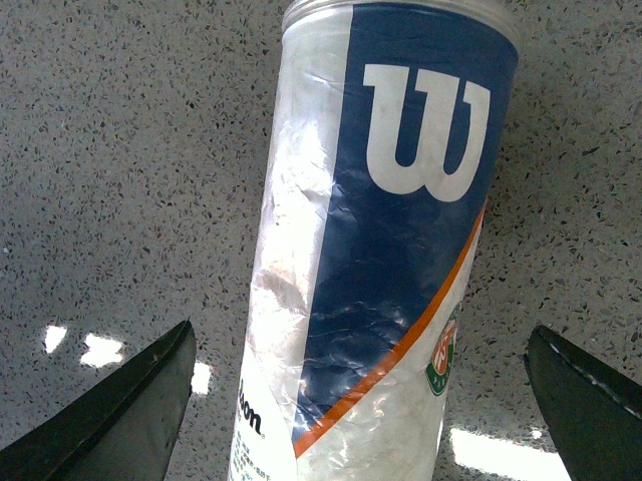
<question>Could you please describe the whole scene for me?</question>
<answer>A shiny silver and navy blue can with a white letter W and an orange stripe lies on a dark grey speckled surface. Two dark gripper fingers reach in from the lower left and lower right, on either side of it. Bright patches of light show on the surface near the bottom of the picture.</answer>
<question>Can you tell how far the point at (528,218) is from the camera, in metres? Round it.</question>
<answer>~0.15 m</answer>
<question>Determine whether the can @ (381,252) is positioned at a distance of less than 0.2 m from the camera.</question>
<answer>yes</answer>
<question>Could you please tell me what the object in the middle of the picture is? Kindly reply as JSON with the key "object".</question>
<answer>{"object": "shiny silver and navy blue cylindrical can with a white letter W"}</answer>
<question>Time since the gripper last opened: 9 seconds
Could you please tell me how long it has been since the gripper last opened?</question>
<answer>It has been 9 seconds since the gripper last opened.</answer>
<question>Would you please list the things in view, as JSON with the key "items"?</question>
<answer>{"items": ["silver and navy blue can", "dark gripper fingers", "dark grey speckled surface"]}</answer>
